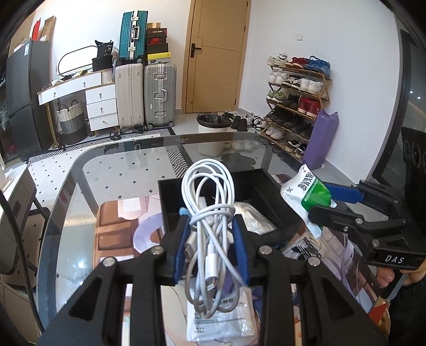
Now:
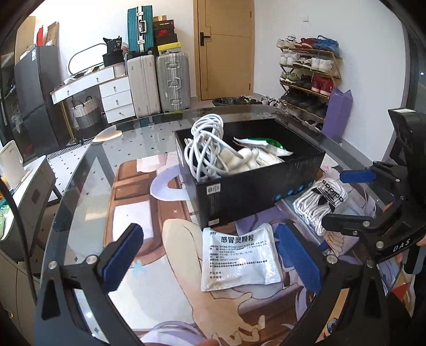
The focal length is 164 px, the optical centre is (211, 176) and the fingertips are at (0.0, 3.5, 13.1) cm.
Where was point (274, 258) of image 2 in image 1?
[250, 316]
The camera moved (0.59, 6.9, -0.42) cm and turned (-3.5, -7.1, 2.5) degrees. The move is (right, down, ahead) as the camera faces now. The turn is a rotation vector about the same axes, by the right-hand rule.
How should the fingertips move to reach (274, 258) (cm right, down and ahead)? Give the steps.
In image 1: (250, 316)
Lens distortion: too large to triangulate
Depth by eye ≈ 14.3 cm
Right of the camera ≈ 6.3 cm
Down from the camera ≈ 8.3 cm
From the fingertips = (right, down, depth) − fingertips = (6.3, 8.3, 14.3) − (0.0, 3.5, 13.1) = (6.3, 4.8, 1.2) cm
Between the fingers? no
